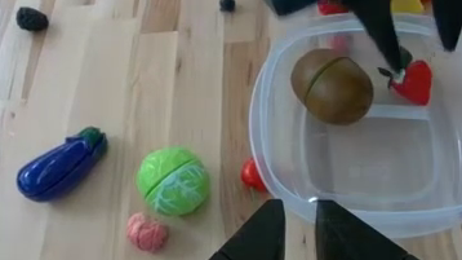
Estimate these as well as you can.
**Left or right: which way does the red berry travel to reach the brown kiwi in this shot? Format: JSON**
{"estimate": "right"}

**Express, in the camera's frame, the shift needed to bring the red berry located at (252, 175) to the location of the red strawberry located at (413, 80): left/right, up/down, forward/back. Answer in inches. A rough figure will do. Use signs: + is left and up and forward. Format: JSON**
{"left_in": -5, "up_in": 3, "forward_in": 1}

**With the brown kiwi as reference, answer right or left: where is the purple eggplant in the image? Format: JSON**
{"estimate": "left"}

